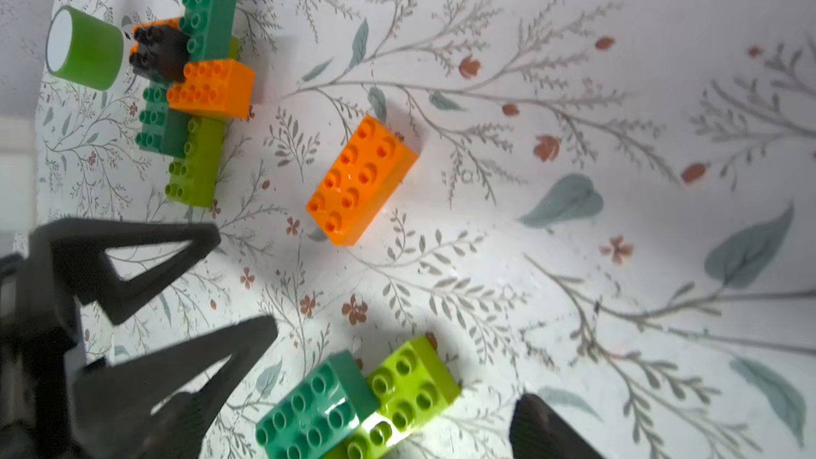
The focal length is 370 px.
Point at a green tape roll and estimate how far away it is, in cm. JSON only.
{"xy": [85, 47], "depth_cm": 33.7}
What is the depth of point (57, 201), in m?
0.457
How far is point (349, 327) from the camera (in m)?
0.220
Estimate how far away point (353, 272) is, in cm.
22.1
